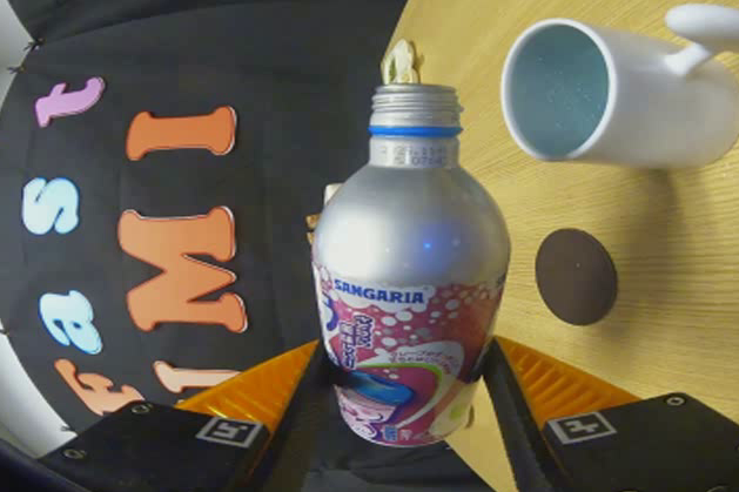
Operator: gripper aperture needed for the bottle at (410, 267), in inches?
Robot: 2.2 in
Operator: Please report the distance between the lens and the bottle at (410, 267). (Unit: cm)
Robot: 9.4 cm
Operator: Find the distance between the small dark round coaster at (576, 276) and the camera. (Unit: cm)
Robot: 21.6 cm
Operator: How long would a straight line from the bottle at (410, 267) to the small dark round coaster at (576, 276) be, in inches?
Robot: 6.5 in
